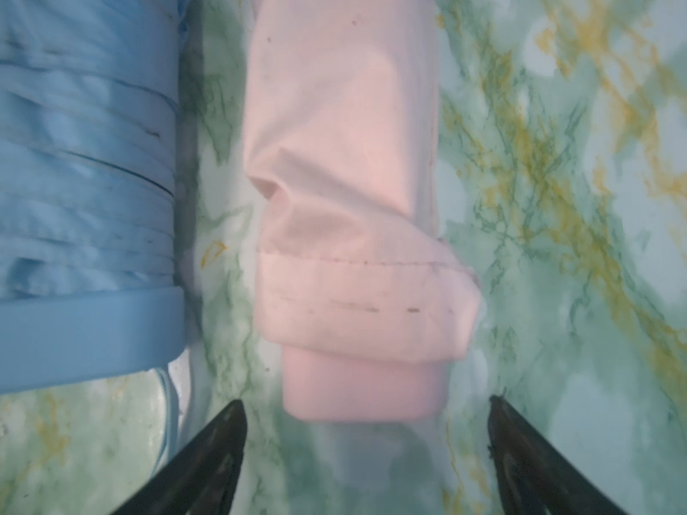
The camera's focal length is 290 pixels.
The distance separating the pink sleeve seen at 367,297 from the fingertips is 46 mm.
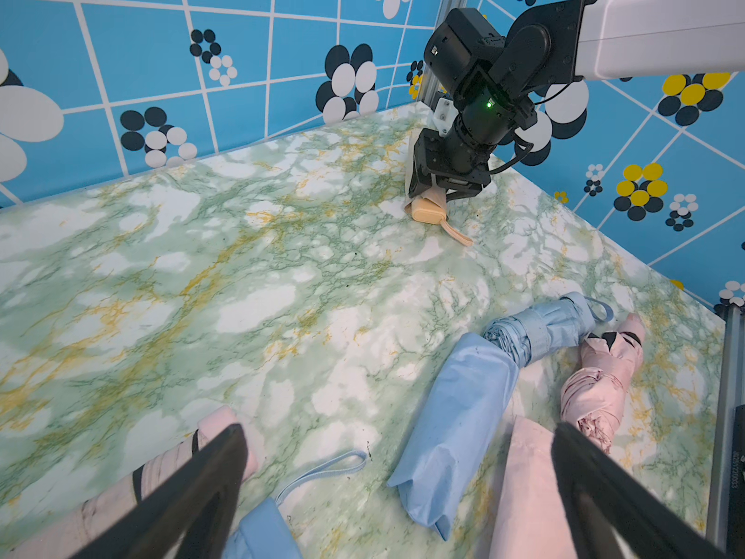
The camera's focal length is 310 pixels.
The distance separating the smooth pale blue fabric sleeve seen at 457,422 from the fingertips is 201 mm.
